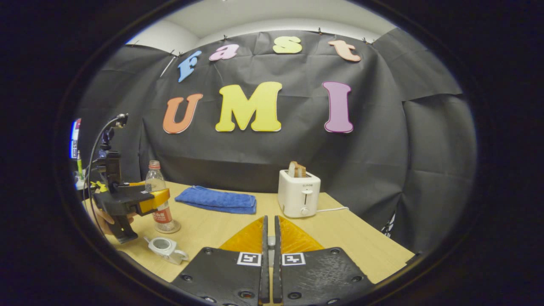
Guess how far the surface at (377,226) is from the lens.
1. 3766mm 2. 998mm 3. 514mm 4. 1938mm
Answer: 3.
Could you figure out which of the surface at (193,176) and the white toaster @ (298,193) is farther away?
1. the surface at (193,176) 2. the white toaster @ (298,193)
Answer: 1.
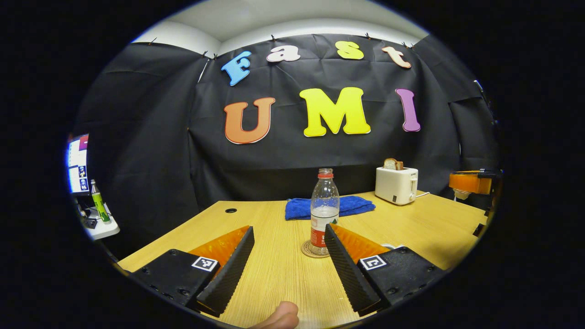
Guess how far the surface at (402,138) is from the lens.
1. 1010mm 2. 1683mm 3. 607mm 4. 2804mm
Answer: 3.
Could you figure out which of the surface at (228,220) and the surface at (304,242) is farther away?
1. the surface at (228,220) 2. the surface at (304,242)
Answer: 1.
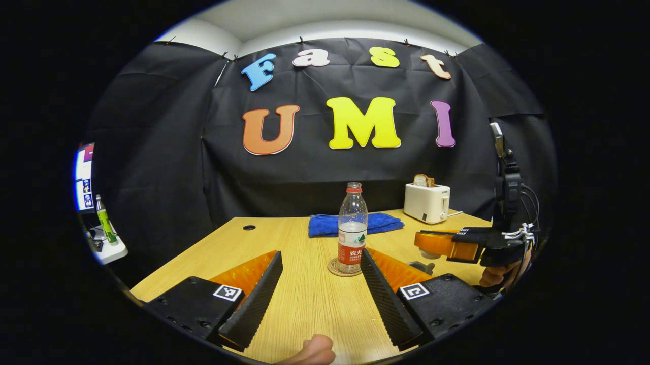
Guess how far the round coaster @ (339,268) is from the lens.
1. 317mm 2. 568mm 3. 1016mm
Answer: 1.
Could you figure out which of the surface at (387,295) and the surface at (191,166) is farther away?
1. the surface at (191,166) 2. the surface at (387,295)
Answer: 1.
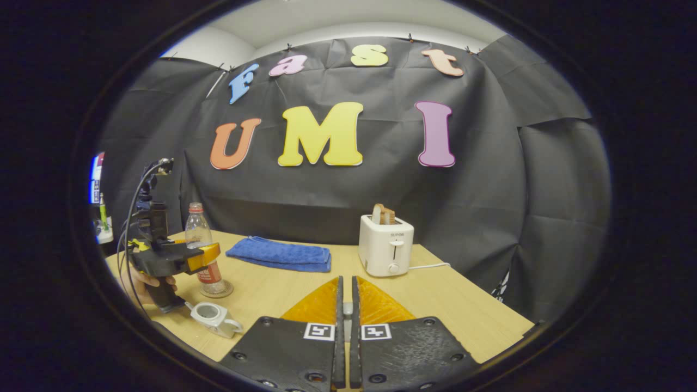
Guess how far the coaster @ (218,292) is from the lens.
1. 243mm 2. 94mm 3. 151mm 4. 59mm
Answer: 1.
Could you figure out which of the surface at (376,72) and the surface at (469,305) is farther away?
1. the surface at (469,305) 2. the surface at (376,72)
Answer: 2.
